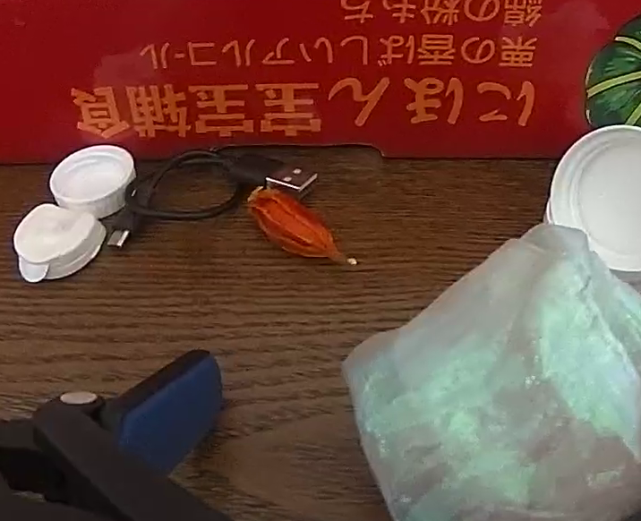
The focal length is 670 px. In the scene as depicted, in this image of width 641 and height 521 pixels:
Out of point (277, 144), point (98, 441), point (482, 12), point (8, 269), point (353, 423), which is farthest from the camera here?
point (277, 144)

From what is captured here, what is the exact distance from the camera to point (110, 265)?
0.199 metres

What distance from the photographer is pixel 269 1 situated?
18.1 cm

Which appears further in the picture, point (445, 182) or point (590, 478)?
point (445, 182)

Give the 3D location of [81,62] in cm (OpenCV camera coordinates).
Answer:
(-7.9, -6.1, 20.0)

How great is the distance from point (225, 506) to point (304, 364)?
44 mm

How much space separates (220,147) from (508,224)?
0.099 metres

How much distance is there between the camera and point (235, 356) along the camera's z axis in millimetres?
174

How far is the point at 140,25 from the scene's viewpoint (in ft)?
0.622

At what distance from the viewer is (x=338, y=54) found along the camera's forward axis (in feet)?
0.637

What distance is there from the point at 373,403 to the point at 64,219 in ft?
0.433

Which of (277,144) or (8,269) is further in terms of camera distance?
(277,144)

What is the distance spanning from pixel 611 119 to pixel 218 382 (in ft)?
0.506

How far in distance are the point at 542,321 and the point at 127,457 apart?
0.065 metres

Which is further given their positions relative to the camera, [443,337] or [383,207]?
[383,207]

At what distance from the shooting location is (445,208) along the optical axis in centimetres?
20.9

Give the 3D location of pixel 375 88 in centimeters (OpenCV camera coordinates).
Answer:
(1.7, -5.4, 20.3)

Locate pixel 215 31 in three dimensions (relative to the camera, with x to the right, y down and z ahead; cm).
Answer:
(-3.3, -6.7, 19.0)

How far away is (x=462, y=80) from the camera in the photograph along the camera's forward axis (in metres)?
0.199

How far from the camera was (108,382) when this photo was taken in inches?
6.67

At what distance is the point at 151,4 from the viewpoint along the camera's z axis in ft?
0.604

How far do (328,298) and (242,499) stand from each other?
0.207 ft

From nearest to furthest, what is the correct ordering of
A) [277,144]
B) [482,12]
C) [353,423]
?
[353,423]
[482,12]
[277,144]
